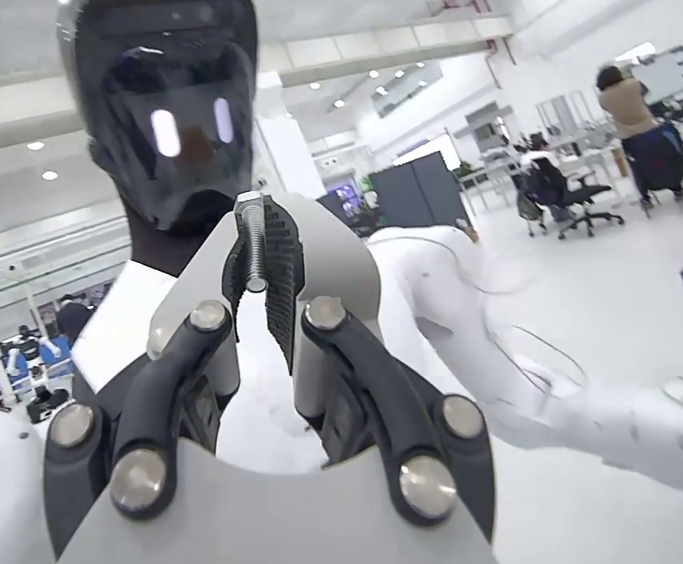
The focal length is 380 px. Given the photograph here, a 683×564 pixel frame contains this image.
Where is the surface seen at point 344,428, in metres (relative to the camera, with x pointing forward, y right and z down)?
(0.090, 0.000, 0.032)

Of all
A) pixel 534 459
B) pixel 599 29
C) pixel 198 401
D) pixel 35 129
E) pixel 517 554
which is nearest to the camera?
pixel 198 401

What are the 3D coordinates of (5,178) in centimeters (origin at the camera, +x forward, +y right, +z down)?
(471.1, -484.1, -142.1)

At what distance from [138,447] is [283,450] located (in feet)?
0.729

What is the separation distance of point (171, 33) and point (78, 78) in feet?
0.251

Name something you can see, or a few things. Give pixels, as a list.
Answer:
- small threaded bolt (254, 263)

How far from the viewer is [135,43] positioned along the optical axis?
0.776 ft

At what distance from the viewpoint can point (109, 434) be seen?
70mm

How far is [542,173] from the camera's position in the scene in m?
4.095

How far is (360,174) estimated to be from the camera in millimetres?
6461

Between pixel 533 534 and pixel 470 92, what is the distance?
22.168 ft

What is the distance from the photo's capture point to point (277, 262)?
0.383 ft

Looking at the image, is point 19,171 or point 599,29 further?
point 599,29

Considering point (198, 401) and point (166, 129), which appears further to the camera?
point (166, 129)

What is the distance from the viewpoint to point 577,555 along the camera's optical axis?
1.306 metres

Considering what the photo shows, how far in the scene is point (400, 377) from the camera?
0.261 feet

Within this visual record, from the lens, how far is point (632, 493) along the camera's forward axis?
1.398 meters

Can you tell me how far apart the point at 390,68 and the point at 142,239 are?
7068 millimetres
